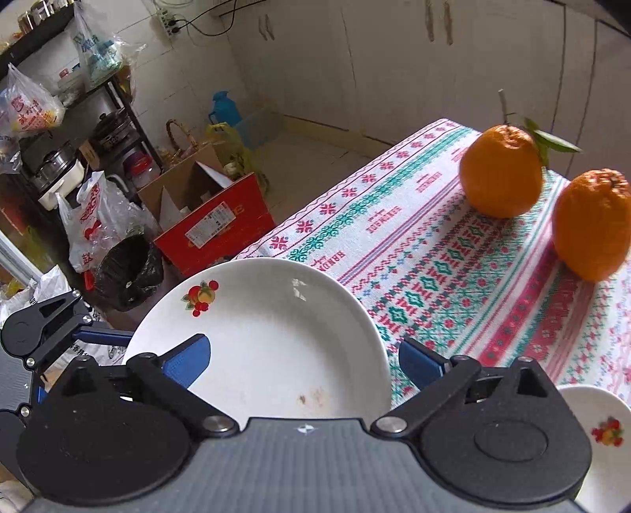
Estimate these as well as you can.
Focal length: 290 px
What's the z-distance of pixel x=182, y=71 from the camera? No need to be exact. approx. 120 cm
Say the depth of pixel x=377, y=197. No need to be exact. approx. 26 cm
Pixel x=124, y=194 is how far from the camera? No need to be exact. approx. 101 cm
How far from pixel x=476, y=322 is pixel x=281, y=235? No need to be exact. approx. 18 cm
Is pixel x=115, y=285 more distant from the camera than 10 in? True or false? true
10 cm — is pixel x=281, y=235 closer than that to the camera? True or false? false
